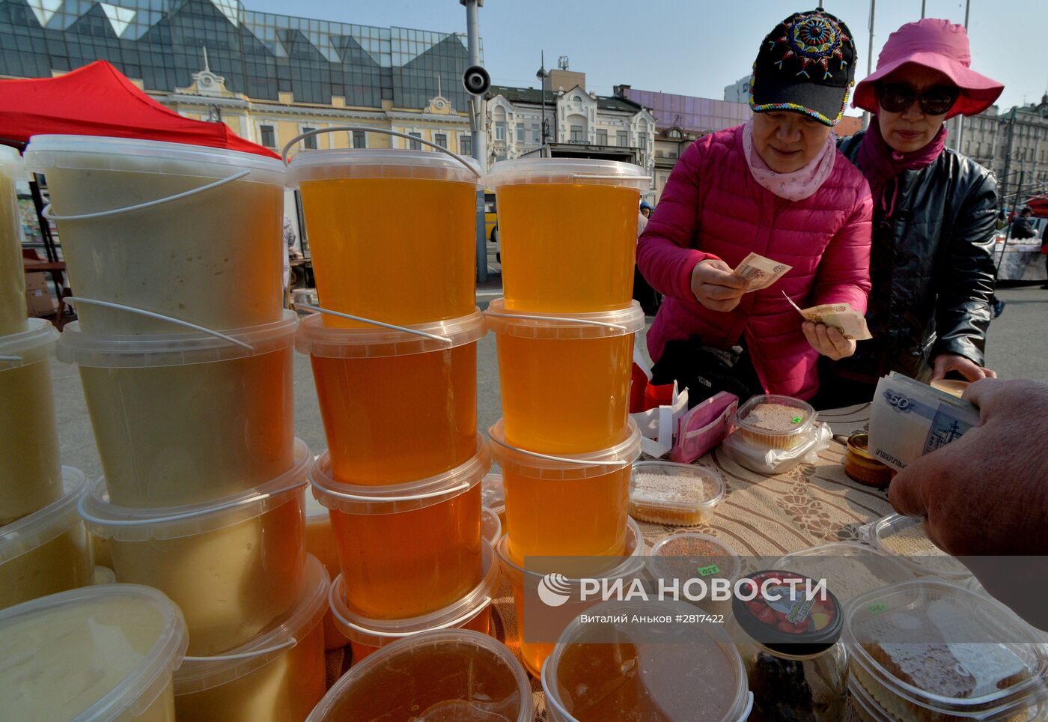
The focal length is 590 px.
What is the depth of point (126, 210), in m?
0.320
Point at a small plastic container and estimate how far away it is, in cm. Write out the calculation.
Pixel: (165, 231)
Edge pixels: (25, 162), (281, 275)
Size in pixels = sqrt((281 - 25)^2 + (275 - 162)^2) = 280 px
Physical size ≈ 15.9 cm
Distance from the camera = focal length * physical size / size in pixels = 590 * 15.9 / 280 = 33.5 cm
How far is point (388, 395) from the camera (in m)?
0.379
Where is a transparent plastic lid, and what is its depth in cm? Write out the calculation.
Pixel: (147, 158)
Edge pixels: (25, 150), (283, 167)
Size in pixels = sqrt((283 - 25)^2 + (167 - 150)^2) = 259 px
Physical size ≈ 14.0 cm
Distance from the camera = focal length * physical size / size in pixels = 590 * 14.0 / 259 = 31.9 cm
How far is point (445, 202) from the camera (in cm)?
37.5
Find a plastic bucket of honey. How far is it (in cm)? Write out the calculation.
Pixel: (567, 231)
Edge pixels: (563, 158), (573, 311)
Size in pixels = sqrt((573 - 563)^2 + (311 - 158)^2) = 153 px
Physical size ≈ 10.5 cm
Distance from the camera = focal length * physical size / size in pixels = 590 * 10.5 / 153 = 40.5 cm
